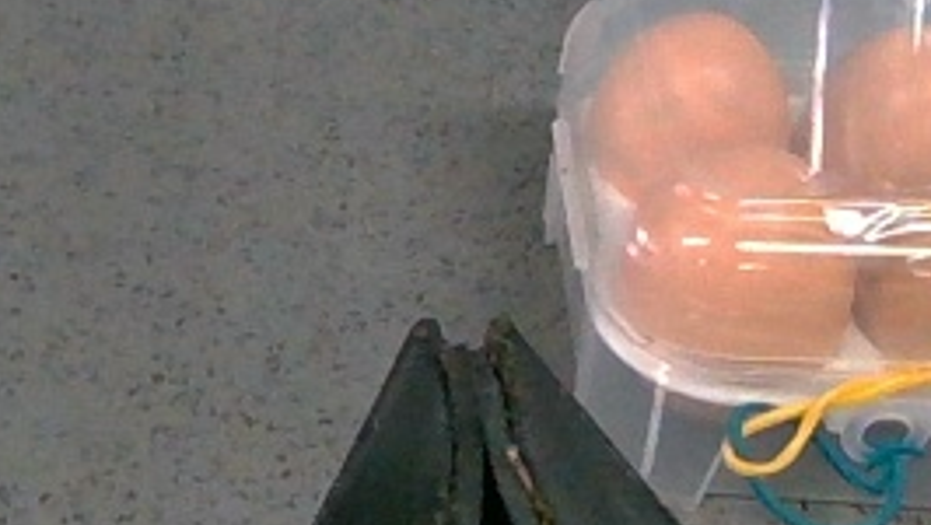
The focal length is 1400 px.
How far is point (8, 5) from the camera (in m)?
0.40
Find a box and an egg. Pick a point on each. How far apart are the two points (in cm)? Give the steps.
Box: pixel (827, 187), depth ~ 24.1 cm
Egg: pixel (733, 267), depth ~ 23.2 cm
Difference in the image plane ~ 2.3 cm
Depth difference = 24.1 - 23.2 = 0.9 cm
Distance = sqrt(difference in the image plane**2 + depth difference**2) = sqrt(2.3**2 + 0.9**2) = 2.5 cm
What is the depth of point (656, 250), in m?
0.24
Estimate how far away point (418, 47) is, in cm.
38.7
